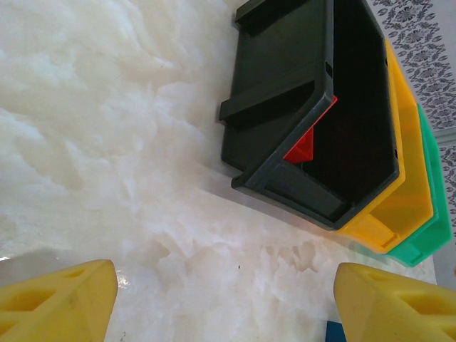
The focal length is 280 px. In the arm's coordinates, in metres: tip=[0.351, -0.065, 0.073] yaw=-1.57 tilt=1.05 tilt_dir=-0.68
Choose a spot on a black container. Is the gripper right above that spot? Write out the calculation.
Black container: pixel (282, 81)
Spot straight below the gripper: (133, 269)
Gap right in the picture ≈ 0.048 m
Gap up in the picture ≈ 0.100 m
Picture right, in the arm's axes = (cos(yaw), sin(yaw)) = (cos(-1.57), sin(-1.57)) = (0.001, -1.000)
Picture up, in the arm's axes = (-sin(yaw), cos(yaw)) = (1.000, 0.001)
Move = gap right × picture right + gap up × picture up = 0.048 × (0.001, -1.000) + 0.100 × (1.000, 0.001) = (0.100, -0.048) m
Target = tip + move = (0.351, -0.065) + (0.100, -0.048) = (0.451, -0.113) m
Distance to move = √(0.100² + (-0.048)²) = 0.111 m
Lined up (within 0.02 m)? 0.111 ≥ 0.02, so no
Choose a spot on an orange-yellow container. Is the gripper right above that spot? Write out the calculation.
Orange-yellow container: pixel (397, 211)
Spot straight below the gripper: (133, 269)
Gap right in the picture ≈ 0.276 m
Gap up in the picture ≈ 0.053 m
Picture right, in the arm's axes = (cos(yaw), sin(yaw)) = (cos(-1.57), sin(-1.57)) = (0.001, -1.000)
Picture up, in the arm's axes = (-sin(yaw), cos(yaw)) = (1.000, 0.001)
Move = gap right × picture right + gap up × picture up = 0.276 × (0.001, -1.000) + 0.053 × (1.000, 0.001) = (0.053, -0.276) m
Target = tip + move = (0.351, -0.065) + (0.053, -0.276) = (0.404, -0.341) m
Distance to move = √(0.053² + (-0.276)²) = 0.281 m
Lined up (within 0.02 m)? 0.281 ≥ 0.02, so no
